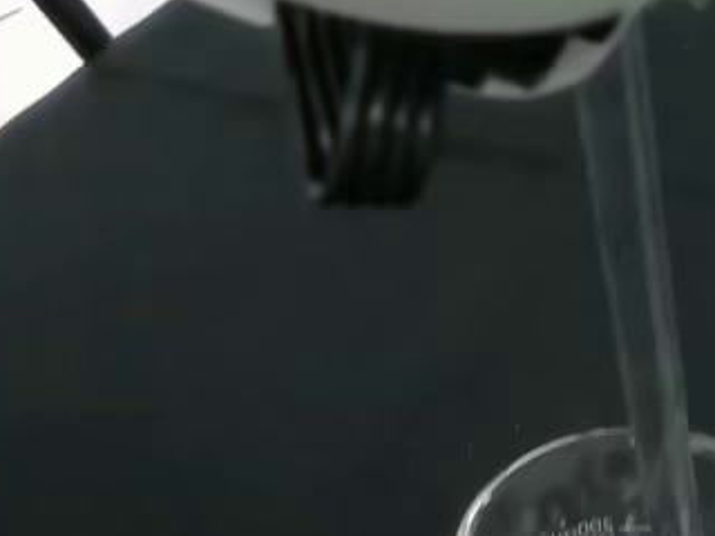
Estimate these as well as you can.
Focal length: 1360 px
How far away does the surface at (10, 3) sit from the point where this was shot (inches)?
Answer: 91.7 inches
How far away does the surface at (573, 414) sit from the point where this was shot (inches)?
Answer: 16.3 inches
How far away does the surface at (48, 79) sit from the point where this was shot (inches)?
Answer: 82.7 inches
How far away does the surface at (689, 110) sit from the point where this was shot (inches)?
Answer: 20.8 inches
